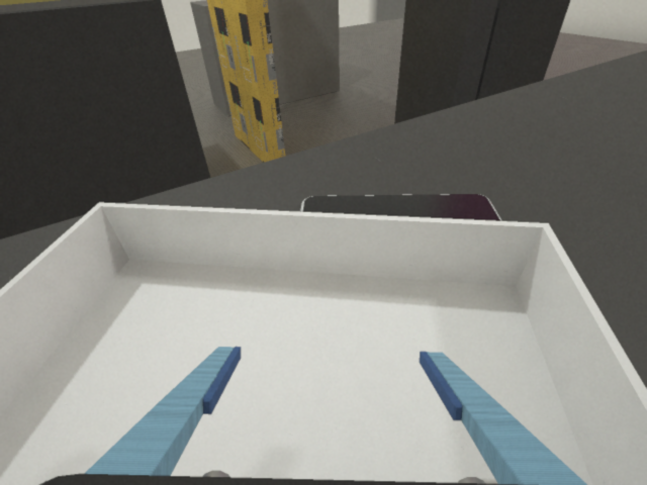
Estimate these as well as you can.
- Work out how much farther point 326,118 lies from the camera than point 639,324 does.
A. 76 inches
B. 46 inches
- A
- dist point 589,422 to point 326,118?
A. 125 inches
B. 85 inches
- B
- How far does the camera sit from point 554,13?
A. 17 inches
B. 77 inches
C. 36 inches
- B
- Camera-to-point 24,137 range?
A. 44 inches
B. 78 inches
- A
- How far is point 15,244 beyond point 589,422 as seen from the camera?
A. 20 inches
B. 10 inches
C. 2 inches
D. 5 inches
- D
- Estimate depth: point 216,103.
A. 31 inches
B. 157 inches
C. 92 inches
D. 53 inches
- C
- Please compute the straight-line distance between point 15,244 and point 639,324.
A. 16 inches
B. 10 inches
- A
